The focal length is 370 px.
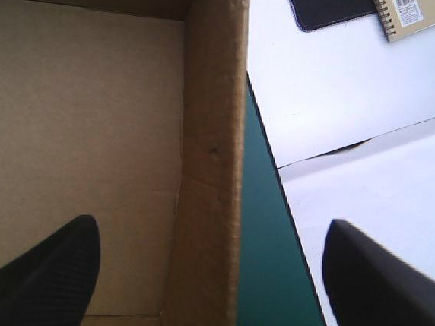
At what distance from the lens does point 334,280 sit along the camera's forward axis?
0.115 metres

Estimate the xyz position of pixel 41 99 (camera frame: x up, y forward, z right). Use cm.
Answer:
(3.7, 21.5, -10.2)

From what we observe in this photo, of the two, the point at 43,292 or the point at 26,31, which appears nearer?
the point at 43,292

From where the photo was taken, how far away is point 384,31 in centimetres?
35.3

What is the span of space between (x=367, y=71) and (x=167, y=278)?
0.258 metres

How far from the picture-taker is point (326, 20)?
340 mm

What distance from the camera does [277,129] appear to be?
329 millimetres

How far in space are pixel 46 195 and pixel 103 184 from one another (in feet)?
0.104

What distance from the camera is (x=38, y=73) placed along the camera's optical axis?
21.5 centimetres

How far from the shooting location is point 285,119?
332mm

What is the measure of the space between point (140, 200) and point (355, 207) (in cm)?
19.1

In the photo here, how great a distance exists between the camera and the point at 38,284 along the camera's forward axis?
82 mm

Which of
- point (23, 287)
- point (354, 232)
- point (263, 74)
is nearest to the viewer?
point (23, 287)

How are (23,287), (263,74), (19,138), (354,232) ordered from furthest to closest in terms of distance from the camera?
1. (263,74)
2. (19,138)
3. (354,232)
4. (23,287)

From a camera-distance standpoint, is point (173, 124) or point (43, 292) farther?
point (173, 124)

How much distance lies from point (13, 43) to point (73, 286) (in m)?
0.169

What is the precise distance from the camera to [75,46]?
220 millimetres

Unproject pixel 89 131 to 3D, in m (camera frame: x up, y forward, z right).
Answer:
(0.019, 0.221, -0.076)

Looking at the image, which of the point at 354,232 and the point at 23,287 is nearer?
the point at 23,287

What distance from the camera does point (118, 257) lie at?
224 millimetres

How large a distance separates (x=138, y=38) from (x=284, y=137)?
15.8 centimetres

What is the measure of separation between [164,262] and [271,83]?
181 mm

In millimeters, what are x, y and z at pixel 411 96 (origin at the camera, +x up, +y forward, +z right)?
(62, 356, 181)
